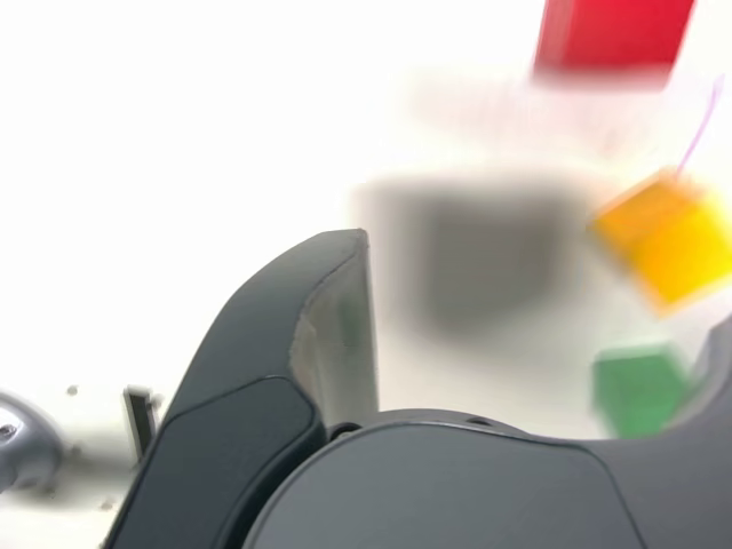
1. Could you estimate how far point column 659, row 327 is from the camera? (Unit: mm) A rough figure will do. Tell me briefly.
Roughly 250 mm from the viewpoint.
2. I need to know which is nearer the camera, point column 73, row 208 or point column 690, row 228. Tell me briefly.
Point column 690, row 228 sits closer.
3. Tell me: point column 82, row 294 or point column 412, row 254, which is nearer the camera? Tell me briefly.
point column 412, row 254
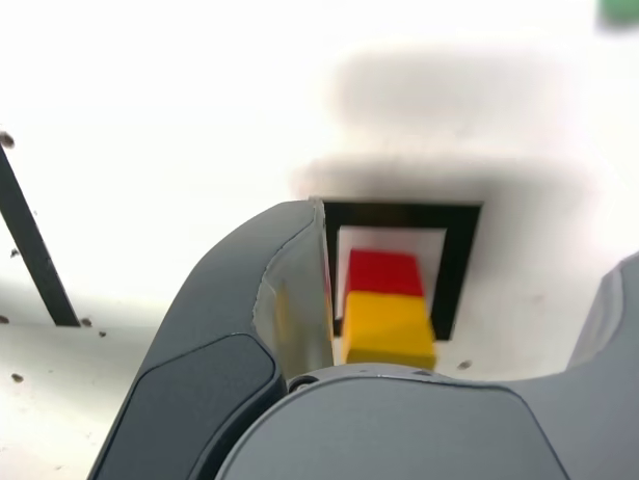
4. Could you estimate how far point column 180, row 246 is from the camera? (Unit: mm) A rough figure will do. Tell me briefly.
Roughly 252 mm from the viewpoint.
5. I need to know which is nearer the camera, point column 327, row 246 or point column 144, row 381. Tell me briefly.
Point column 144, row 381 sits closer.
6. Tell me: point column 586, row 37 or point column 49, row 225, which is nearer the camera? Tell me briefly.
point column 586, row 37
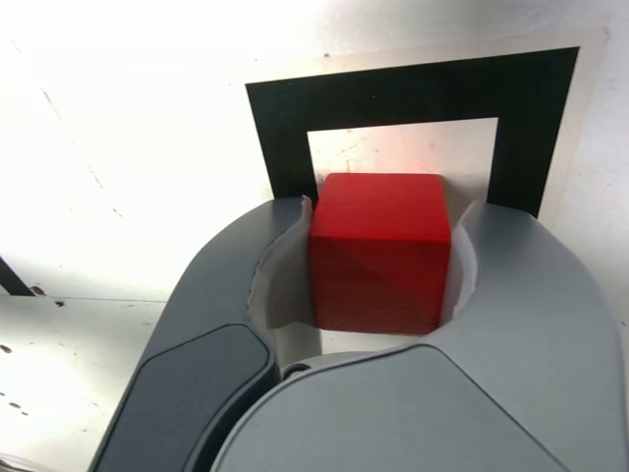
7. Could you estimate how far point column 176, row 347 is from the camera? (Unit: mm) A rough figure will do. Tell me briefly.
Roughly 72 mm from the viewpoint.
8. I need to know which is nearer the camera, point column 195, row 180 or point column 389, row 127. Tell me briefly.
Point column 389, row 127 sits closer.
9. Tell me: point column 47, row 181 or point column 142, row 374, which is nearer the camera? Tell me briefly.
point column 142, row 374
